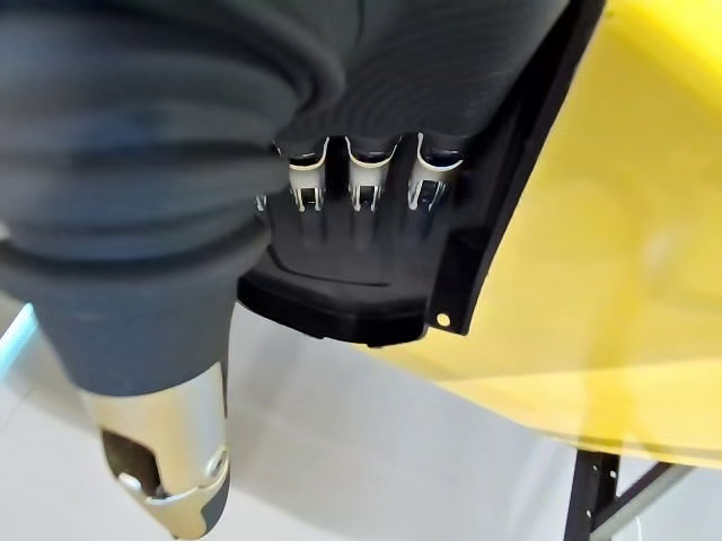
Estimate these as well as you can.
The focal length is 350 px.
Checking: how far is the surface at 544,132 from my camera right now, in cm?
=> Around 9.4 centimetres
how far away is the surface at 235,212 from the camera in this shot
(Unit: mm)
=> Around 65 millimetres
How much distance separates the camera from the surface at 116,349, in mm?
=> Around 69 millimetres
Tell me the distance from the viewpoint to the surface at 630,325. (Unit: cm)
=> Around 17.2 centimetres
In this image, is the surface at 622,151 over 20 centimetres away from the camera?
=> No
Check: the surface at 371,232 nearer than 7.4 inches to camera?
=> Yes
